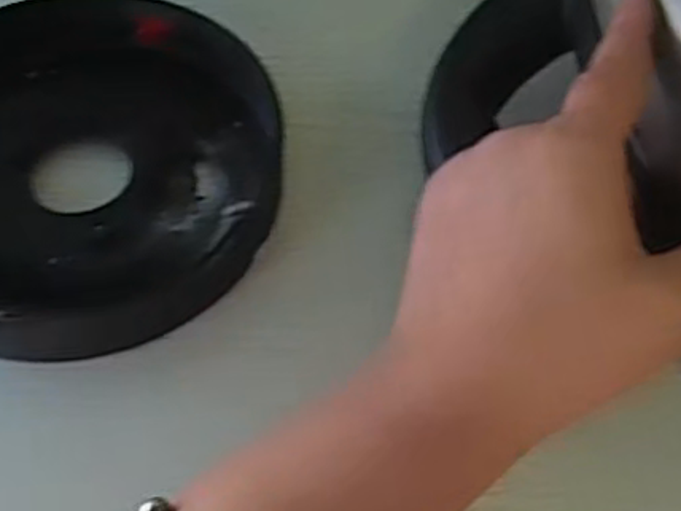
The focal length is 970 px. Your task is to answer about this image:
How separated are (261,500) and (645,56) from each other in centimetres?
16.0

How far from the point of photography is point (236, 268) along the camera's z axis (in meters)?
0.35

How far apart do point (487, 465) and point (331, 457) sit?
0.134ft

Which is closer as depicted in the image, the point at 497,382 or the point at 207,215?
the point at 497,382

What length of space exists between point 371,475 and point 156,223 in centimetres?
15.3

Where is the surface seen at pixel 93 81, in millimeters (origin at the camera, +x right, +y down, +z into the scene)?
(-99, -69, 387)

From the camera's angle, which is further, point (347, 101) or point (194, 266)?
point (347, 101)

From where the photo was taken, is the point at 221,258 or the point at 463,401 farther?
the point at 221,258

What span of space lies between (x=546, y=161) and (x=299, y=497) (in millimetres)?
102

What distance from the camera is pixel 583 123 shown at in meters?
0.25

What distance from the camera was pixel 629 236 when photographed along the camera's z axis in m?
0.24

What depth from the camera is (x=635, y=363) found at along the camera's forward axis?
0.24 meters

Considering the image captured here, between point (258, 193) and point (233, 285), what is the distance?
0.133 feet

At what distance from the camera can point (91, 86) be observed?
386 millimetres

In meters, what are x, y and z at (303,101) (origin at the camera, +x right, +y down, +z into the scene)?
(-0.015, -0.062, 0.391)

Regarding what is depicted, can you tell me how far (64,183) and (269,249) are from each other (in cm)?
8.3

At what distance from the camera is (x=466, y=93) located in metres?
0.35

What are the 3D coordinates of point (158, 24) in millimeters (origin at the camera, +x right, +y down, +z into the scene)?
(-75, -94, 395)

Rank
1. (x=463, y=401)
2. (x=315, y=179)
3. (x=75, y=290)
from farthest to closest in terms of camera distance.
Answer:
(x=315, y=179) → (x=75, y=290) → (x=463, y=401)

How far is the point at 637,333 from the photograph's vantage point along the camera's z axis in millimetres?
241

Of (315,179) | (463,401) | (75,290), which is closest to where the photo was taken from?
(463,401)

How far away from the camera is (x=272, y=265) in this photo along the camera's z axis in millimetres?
353

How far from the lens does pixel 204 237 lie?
35.1cm
